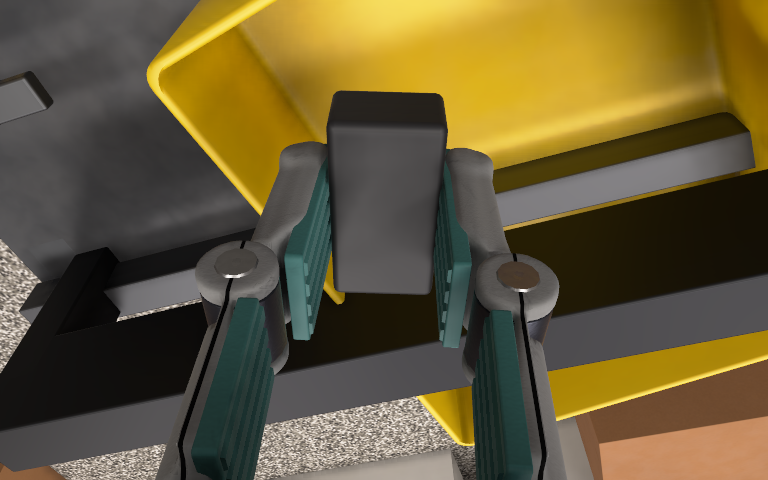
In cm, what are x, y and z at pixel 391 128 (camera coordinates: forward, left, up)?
(11.9, -0.2, 2.3)

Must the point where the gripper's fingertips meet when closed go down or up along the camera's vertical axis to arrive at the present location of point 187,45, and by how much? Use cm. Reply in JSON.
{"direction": "up", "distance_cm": 7.0}

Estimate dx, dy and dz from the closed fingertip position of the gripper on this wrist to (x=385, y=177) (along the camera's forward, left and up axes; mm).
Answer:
(-10, 0, 9)

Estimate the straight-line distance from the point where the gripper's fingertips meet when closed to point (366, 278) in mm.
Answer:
18

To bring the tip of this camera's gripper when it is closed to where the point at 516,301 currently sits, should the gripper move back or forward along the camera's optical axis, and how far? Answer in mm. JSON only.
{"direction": "back", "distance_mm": 39}

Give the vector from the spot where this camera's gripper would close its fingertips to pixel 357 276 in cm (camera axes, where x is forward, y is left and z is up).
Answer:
(0.9, 0.7, -1.4)

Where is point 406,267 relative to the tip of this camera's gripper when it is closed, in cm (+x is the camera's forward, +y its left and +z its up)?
(0.7, -0.6, -1.2)

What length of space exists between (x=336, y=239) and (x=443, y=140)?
3.6 cm

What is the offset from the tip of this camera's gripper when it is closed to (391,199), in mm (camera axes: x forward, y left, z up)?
(-6, -2, 5)

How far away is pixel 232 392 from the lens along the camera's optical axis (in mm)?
83

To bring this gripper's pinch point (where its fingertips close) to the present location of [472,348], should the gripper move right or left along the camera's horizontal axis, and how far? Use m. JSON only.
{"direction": "right", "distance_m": 0.017}

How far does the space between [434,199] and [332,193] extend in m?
0.023

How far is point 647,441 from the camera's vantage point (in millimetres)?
1370

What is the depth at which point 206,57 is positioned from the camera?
0.903 ft

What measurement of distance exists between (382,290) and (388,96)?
5.0cm

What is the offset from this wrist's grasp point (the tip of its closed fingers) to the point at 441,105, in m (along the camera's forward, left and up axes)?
(-0.010, -0.013, 0.025)

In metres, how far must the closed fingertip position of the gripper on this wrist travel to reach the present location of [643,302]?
0.169

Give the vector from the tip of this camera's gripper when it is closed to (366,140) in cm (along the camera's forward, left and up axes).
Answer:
(-1.6, 0.4, 1.6)

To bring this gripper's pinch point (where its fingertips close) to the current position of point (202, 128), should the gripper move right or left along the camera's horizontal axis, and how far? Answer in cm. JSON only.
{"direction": "left", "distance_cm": 7.9}

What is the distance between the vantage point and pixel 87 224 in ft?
1.390
